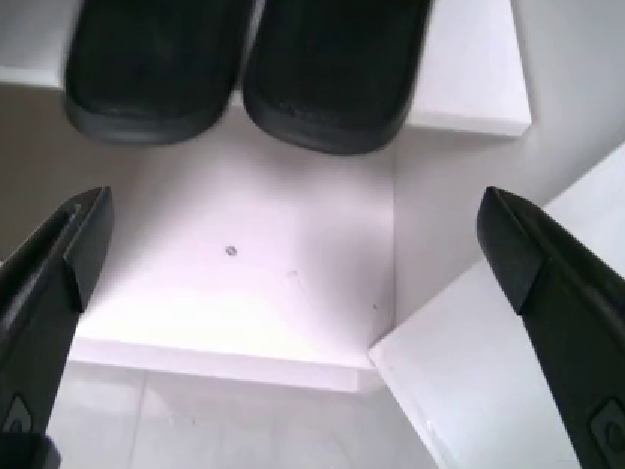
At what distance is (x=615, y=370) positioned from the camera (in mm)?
82

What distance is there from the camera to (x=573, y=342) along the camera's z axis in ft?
0.306

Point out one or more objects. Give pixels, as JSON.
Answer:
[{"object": "bottom shelf", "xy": [239, 288]}]

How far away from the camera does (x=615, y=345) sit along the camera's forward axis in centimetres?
8.1

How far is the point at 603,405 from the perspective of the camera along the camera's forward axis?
8.6 centimetres

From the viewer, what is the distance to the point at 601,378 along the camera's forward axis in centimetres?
8.6

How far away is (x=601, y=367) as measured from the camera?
85mm
